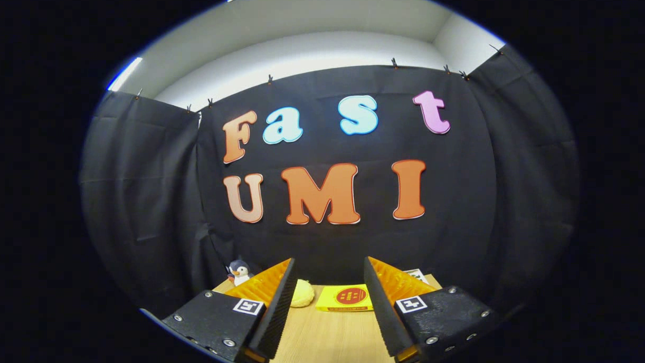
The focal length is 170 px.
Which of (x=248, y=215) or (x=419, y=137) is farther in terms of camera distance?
(x=248, y=215)

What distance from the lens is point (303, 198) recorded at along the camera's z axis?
2.708 ft

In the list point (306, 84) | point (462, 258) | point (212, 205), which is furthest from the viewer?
point (212, 205)

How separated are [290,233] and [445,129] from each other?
1005mm

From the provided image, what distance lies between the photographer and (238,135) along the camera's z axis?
967 millimetres

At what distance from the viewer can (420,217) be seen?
69.0cm

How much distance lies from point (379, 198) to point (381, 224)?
0.141 metres

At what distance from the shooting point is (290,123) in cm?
86.4

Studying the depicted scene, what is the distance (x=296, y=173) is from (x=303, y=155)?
0.104 metres

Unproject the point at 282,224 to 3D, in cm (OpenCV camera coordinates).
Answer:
(-21.3, 25.5, 86.1)

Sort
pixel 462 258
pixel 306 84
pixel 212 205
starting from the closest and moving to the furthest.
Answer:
pixel 462 258, pixel 306 84, pixel 212 205

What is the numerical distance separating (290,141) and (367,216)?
56.4cm

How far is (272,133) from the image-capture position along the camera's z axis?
2.918 ft

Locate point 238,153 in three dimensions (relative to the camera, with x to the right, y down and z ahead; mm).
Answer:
(-508, -200, 956)

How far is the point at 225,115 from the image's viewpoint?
3.398 feet

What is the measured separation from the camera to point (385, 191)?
735 mm

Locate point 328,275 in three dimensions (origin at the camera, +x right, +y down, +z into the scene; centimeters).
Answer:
(2.6, 56.3, 78.6)

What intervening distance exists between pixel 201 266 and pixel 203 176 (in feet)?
2.424

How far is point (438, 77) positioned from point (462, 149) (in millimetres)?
539

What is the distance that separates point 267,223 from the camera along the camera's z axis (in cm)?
88.6

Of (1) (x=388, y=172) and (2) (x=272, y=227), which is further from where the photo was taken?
(2) (x=272, y=227)

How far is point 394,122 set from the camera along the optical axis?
28.96 inches

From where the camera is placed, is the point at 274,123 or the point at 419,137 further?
the point at 274,123
